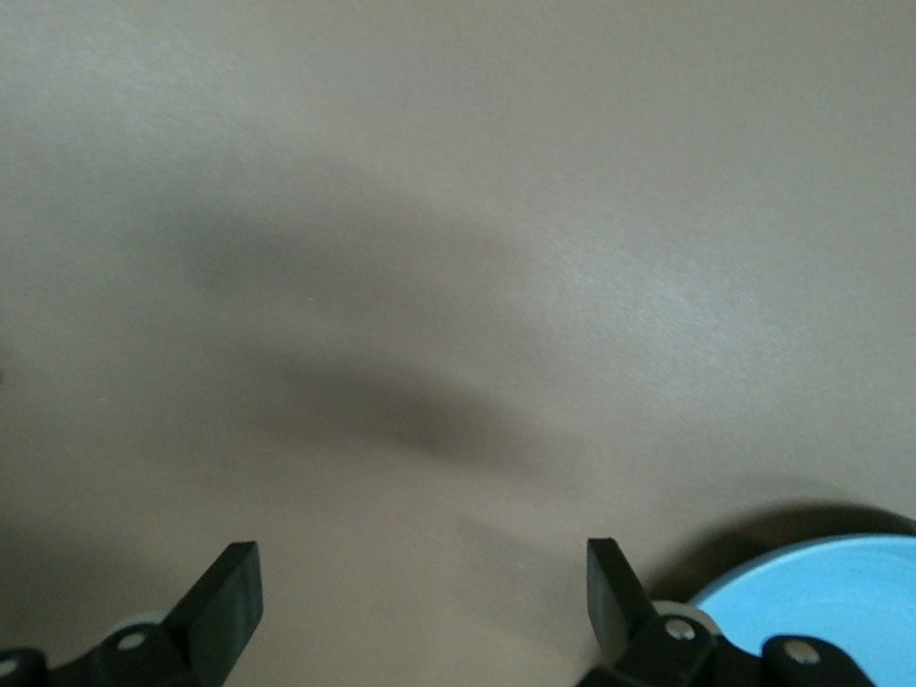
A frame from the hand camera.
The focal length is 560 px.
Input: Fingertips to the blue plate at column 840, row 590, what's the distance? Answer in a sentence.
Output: From the fingertips, the distance to the blue plate comes to 0.189m.
